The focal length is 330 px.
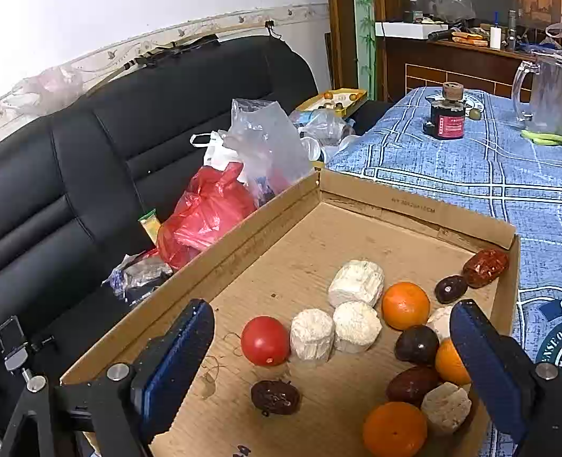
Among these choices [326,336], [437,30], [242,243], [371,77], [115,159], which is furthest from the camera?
[371,77]

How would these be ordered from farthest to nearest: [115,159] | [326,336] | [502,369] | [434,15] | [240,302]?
[434,15]
[115,159]
[240,302]
[326,336]
[502,369]

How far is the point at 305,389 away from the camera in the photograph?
18.1 centimetres

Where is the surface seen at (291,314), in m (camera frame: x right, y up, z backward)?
(0.006, -0.062, -0.229)

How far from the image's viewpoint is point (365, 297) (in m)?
0.204

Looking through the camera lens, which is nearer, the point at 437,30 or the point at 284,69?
the point at 437,30

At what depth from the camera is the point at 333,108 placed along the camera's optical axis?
114.1cm

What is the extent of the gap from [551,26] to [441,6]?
49.5cm

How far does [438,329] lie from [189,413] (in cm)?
16.6

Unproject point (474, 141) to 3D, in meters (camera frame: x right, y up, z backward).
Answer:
(0.274, 0.125, -0.397)

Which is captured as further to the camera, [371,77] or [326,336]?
[371,77]

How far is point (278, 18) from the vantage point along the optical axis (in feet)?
4.351

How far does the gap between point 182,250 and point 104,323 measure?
306 mm

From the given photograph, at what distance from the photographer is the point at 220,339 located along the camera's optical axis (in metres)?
0.216

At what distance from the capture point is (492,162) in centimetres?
33.1

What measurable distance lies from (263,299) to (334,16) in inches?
56.90

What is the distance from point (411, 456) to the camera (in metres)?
0.135

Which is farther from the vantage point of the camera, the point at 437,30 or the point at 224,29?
the point at 224,29

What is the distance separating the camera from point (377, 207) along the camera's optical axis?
0.305m

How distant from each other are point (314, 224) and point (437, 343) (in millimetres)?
170

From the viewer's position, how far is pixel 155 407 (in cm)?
6.8

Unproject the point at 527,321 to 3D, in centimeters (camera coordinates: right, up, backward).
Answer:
(18.3, -7.5, -18.8)

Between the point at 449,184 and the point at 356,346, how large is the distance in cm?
25.0
